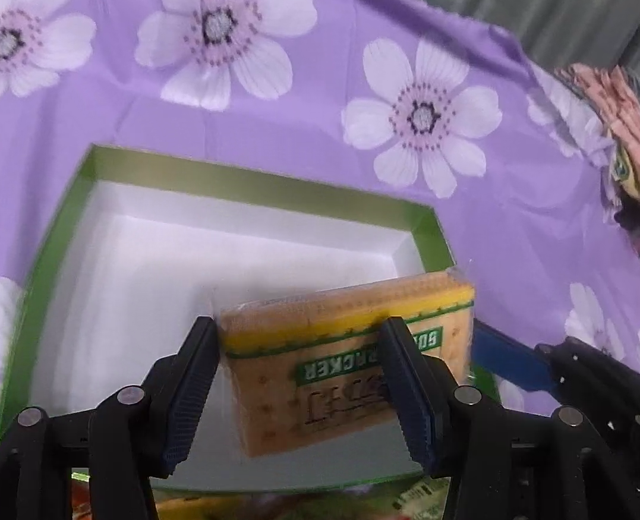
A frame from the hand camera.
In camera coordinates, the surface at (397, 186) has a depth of 16.4 inches.
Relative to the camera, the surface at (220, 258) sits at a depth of 10.7 inches.
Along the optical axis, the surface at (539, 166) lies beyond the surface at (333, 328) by 14.6 inches.
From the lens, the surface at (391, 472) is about 6.2 inches away.
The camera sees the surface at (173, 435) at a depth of 2.8 inches.
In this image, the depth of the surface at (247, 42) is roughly 14.7 inches.
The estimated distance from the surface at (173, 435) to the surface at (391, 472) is 5.1 inches.
